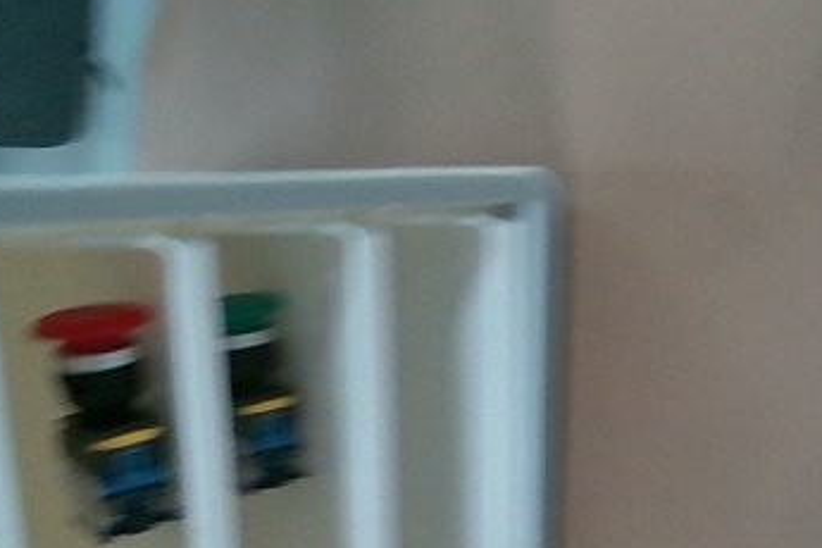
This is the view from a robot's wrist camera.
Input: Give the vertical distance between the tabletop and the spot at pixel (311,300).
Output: 9.0 cm
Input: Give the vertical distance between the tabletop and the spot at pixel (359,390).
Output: 8.8 cm
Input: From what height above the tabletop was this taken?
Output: 27.8 cm
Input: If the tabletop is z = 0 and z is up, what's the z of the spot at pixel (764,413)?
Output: 0.0 cm
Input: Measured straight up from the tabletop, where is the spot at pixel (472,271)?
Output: 2.9 cm
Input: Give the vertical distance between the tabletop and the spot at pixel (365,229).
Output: 9.1 cm
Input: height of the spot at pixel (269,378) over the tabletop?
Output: 9.7 cm
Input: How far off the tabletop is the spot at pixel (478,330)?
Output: 2.4 cm
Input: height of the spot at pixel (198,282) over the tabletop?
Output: 15.5 cm
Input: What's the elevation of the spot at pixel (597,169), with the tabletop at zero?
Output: 0.0 cm
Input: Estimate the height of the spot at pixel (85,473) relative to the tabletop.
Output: 18.1 cm
